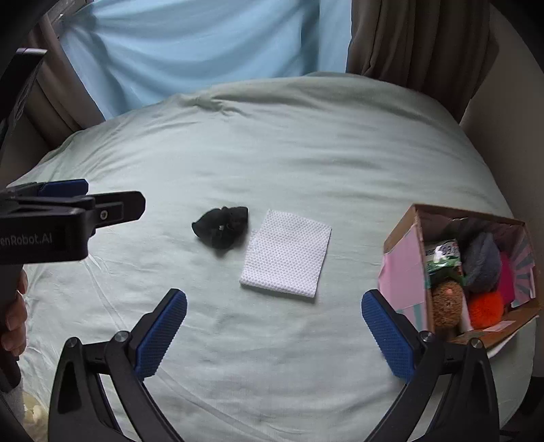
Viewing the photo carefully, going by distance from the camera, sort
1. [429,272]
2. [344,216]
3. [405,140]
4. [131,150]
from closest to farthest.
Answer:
[429,272] → [344,216] → [405,140] → [131,150]

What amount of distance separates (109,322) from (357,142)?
54.1 centimetres

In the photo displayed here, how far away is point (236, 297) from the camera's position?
24.7 cm

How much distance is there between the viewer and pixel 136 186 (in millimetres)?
351

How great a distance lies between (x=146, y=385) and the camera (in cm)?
18.7

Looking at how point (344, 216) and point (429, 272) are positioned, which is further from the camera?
point (344, 216)

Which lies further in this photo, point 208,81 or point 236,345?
point 208,81

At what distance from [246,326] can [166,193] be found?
0.857ft

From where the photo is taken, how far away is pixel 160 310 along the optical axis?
0.09 metres

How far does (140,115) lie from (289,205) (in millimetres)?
615

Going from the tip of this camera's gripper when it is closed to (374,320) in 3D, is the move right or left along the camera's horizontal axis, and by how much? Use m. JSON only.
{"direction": "right", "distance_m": 0.054}

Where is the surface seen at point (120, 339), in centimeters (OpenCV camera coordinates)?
(-6.3, 4.4, 6.1)

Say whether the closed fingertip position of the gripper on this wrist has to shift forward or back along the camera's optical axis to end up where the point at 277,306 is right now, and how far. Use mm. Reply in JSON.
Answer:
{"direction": "forward", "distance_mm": 110}

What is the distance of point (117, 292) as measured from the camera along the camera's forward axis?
25.3cm

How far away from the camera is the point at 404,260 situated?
0.19 m

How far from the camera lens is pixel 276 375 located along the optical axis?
0.20m

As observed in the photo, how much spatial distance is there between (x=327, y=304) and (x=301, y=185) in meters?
0.18

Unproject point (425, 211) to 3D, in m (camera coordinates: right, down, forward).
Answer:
(0.163, -0.022, 0.177)

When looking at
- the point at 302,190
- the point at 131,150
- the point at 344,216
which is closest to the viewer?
the point at 344,216

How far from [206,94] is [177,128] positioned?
0.13m

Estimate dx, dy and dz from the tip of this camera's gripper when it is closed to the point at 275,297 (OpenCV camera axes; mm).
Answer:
(3, 43, 116)

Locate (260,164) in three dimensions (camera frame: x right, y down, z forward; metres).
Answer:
(-0.020, -0.117, 0.346)

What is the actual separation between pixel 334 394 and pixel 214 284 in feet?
0.67

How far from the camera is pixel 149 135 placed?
434 millimetres

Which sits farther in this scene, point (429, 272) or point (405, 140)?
point (405, 140)

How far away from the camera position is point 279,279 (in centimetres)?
25.0

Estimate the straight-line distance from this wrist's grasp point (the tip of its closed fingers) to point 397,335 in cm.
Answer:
8.0
